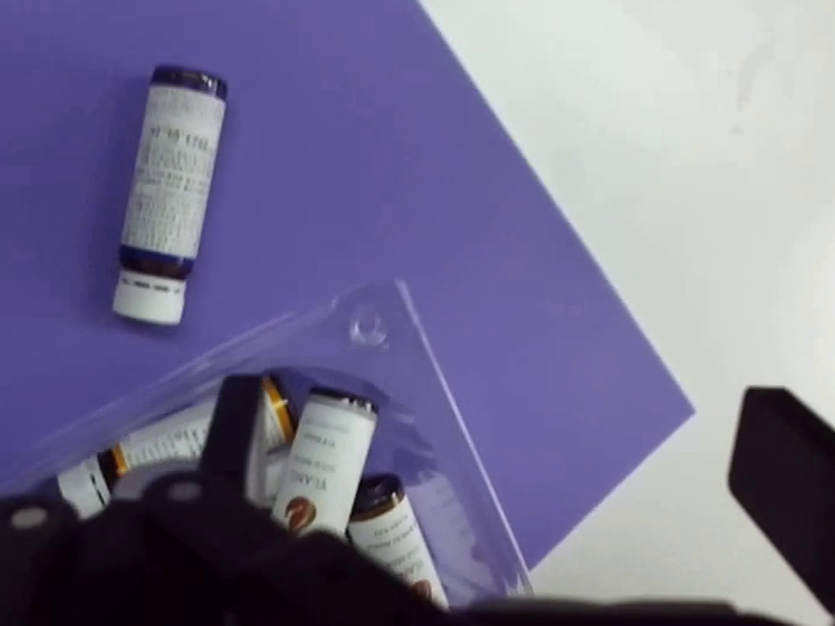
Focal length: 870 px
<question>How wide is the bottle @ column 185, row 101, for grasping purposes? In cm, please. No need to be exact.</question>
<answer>Around 2 cm.</answer>
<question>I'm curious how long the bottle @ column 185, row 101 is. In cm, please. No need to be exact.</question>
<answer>Around 8 cm.</answer>
